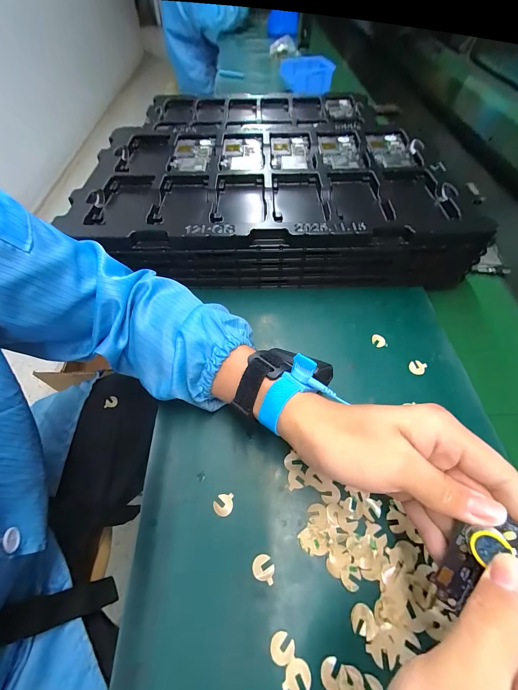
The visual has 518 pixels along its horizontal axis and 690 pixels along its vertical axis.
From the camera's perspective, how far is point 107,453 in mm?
407

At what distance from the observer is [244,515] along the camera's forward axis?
24.6 cm

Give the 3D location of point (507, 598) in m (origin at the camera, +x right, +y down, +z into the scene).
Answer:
(0.122, 0.124, 0.132)

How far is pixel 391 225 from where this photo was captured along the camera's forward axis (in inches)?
13.87

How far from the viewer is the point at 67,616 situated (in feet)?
1.057

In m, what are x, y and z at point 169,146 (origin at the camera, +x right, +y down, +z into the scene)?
(-0.156, -0.346, 0.470)

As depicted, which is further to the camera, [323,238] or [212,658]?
[323,238]

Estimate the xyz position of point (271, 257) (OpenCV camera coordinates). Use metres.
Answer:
(0.017, -0.116, 0.360)

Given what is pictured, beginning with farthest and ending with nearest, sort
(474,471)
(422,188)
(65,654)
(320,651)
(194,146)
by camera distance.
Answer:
(194,146)
(422,188)
(65,654)
(320,651)
(474,471)

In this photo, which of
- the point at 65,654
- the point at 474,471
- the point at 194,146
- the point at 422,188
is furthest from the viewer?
the point at 194,146

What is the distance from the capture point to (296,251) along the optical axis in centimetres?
35.1

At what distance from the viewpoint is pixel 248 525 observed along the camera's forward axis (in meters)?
0.242

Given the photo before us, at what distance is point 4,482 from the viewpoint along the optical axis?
24.5 cm

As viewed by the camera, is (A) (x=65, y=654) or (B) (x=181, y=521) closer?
(B) (x=181, y=521)

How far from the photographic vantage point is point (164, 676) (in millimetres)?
197

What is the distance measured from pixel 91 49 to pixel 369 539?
979 millimetres

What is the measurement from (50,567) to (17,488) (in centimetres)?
15.7

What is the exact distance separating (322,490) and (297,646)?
0.350ft

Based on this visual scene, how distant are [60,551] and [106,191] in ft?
1.633

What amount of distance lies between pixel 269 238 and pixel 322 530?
321 millimetres

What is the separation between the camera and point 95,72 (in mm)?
610

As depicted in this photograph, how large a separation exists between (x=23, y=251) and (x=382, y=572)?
0.389 meters

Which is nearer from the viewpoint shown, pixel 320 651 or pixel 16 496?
pixel 320 651
